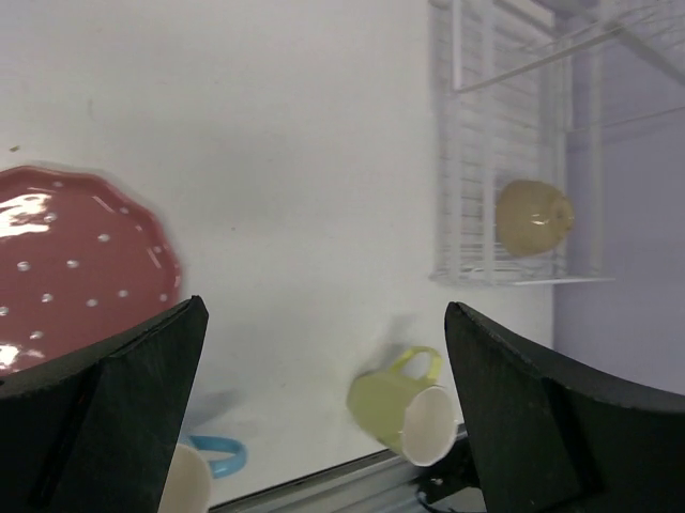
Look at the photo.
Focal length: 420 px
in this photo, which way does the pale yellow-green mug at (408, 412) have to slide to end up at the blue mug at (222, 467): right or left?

left

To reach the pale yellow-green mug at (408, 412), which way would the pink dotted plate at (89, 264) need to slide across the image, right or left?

right

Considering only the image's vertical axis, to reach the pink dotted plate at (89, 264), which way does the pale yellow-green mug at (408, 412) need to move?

up

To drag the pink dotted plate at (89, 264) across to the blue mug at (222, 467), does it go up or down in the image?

down

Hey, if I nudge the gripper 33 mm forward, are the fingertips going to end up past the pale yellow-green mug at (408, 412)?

nope

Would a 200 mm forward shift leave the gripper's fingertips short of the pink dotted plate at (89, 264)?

nope

